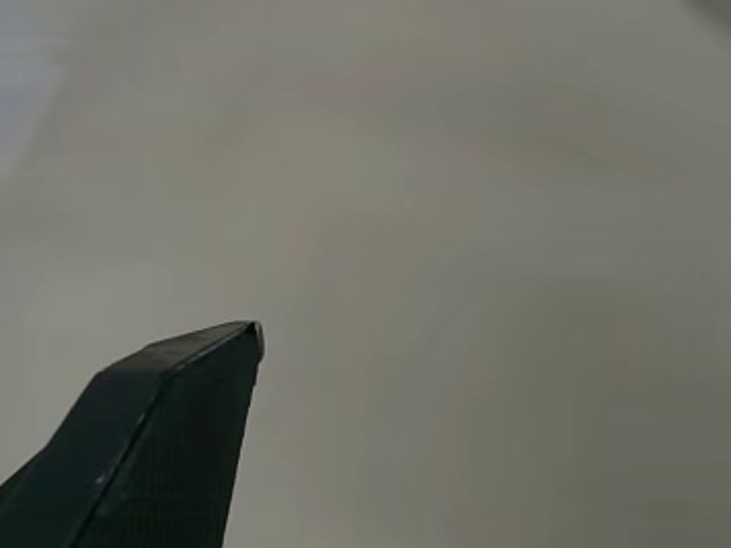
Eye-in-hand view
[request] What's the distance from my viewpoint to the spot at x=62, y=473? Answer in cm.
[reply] 7 cm
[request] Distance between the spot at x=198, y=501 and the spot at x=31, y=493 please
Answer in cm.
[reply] 2 cm
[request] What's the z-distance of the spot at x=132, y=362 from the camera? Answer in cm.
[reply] 8 cm
